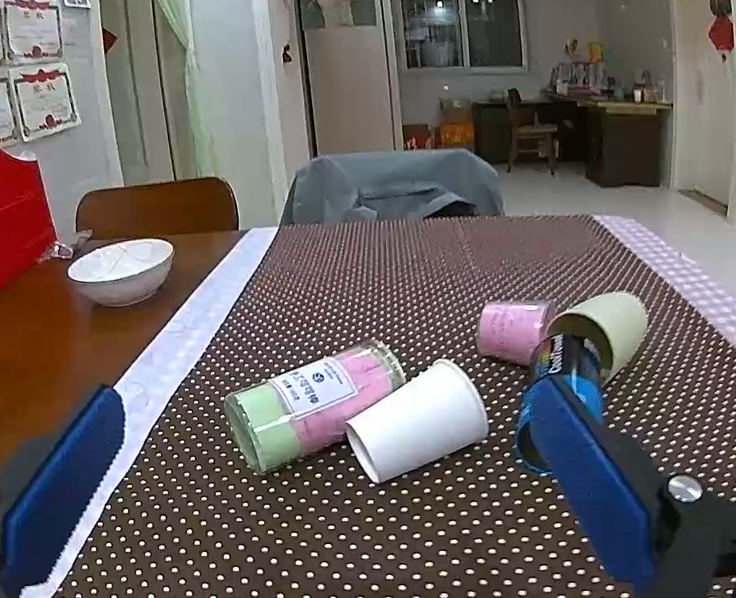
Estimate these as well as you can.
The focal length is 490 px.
### In three-dimensional space, how far apart are the grey jacket at pixel (394,187) and the pink cup at pixel (513,330)?
The distance separating the grey jacket at pixel (394,187) and the pink cup at pixel (513,330) is roughly 72.6 cm.

### Camera-to-grey jacket at pixel (394,187) range?
The camera is separated from the grey jacket at pixel (394,187) by 110.7 cm.

### Find the distance between the brown dotted cloth at pixel (322,572) and the camera.
From the lens, the brown dotted cloth at pixel (322,572) is about 27.3 cm away.

### Estimate how far from the lens the white paper cup at pixel (418,431) is.
The white paper cup at pixel (418,431) appears at a camera distance of 33.3 cm.

### Which one is deeper in the image, the pink cup at pixel (513,330) or the pale green cup at pixel (601,330)?
From the camera's viewpoint, the farther of the pale green cup at pixel (601,330) and the pink cup at pixel (513,330) is the pink cup.

